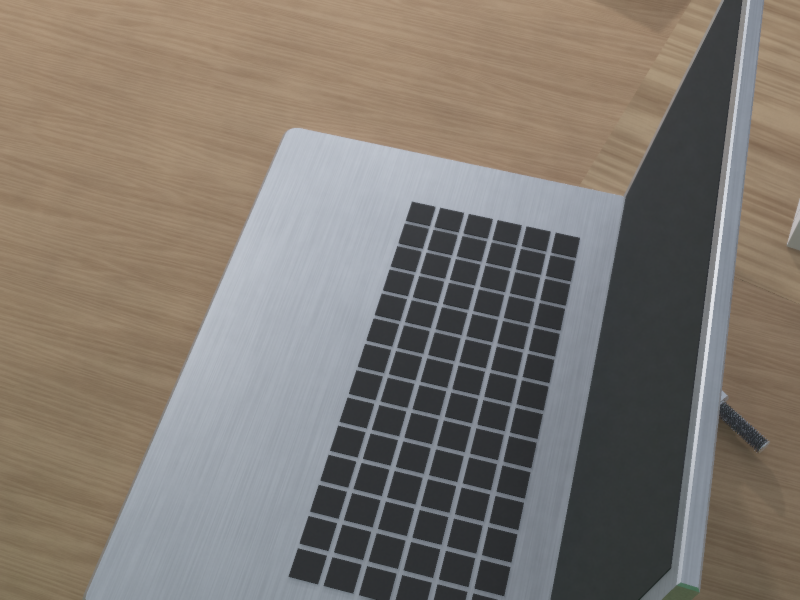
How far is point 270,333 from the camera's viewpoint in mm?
675

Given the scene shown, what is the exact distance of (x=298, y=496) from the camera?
61.5 cm

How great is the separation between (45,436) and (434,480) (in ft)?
0.73

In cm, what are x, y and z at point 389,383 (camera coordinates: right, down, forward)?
(-0.6, 4.9, 65.7)

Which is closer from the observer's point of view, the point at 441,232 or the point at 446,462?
the point at 446,462

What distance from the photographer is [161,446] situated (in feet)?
2.07

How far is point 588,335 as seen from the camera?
68.0 cm

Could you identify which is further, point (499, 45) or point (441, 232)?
point (499, 45)

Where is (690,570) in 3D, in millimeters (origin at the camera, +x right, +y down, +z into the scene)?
(96, 89, 373)

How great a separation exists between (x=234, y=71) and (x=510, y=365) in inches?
12.39

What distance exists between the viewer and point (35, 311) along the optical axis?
2.279 ft

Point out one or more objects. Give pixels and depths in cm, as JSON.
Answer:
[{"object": "laptop", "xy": [456, 375], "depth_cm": 66.1}]

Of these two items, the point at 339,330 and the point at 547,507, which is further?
the point at 339,330

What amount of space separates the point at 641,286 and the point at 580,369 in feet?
0.32

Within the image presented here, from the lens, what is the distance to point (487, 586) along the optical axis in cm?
58.8

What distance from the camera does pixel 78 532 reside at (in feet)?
2.01

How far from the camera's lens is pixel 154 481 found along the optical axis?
0.62 metres

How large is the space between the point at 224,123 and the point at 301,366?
0.21 meters
